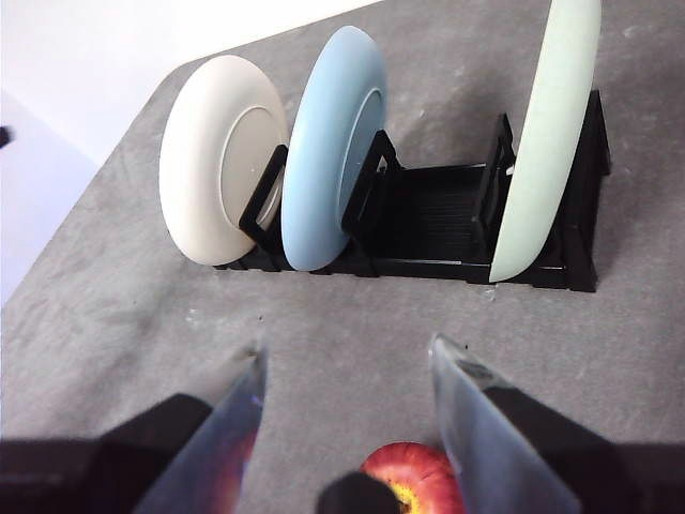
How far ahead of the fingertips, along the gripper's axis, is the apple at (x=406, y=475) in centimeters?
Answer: 9 cm from the fingertips.
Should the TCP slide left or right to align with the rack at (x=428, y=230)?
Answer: Right!
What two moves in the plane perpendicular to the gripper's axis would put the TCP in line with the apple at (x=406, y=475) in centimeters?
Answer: I'd say 3 cm right and 14 cm down.
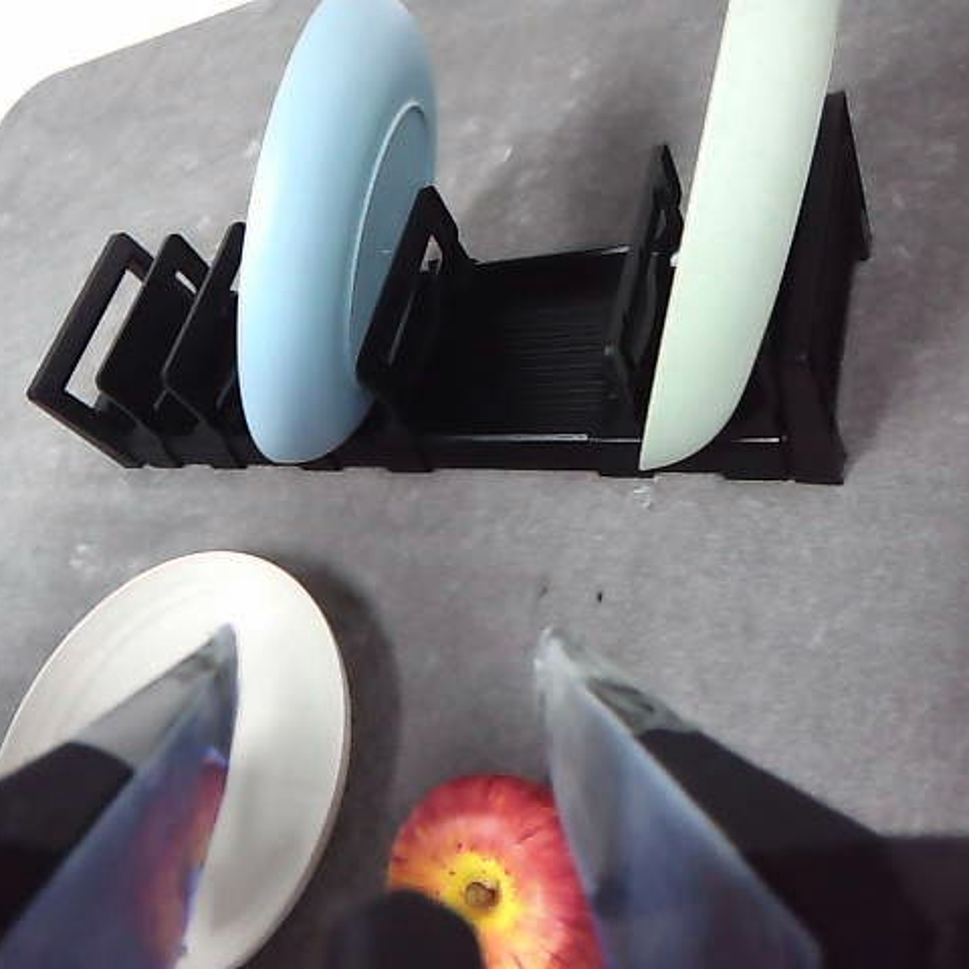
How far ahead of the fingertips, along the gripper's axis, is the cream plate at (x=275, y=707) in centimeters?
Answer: 23 cm from the fingertips.
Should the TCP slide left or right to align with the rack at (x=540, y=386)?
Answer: Right!
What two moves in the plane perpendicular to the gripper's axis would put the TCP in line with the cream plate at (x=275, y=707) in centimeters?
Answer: I'd say 5 cm left and 17 cm down.
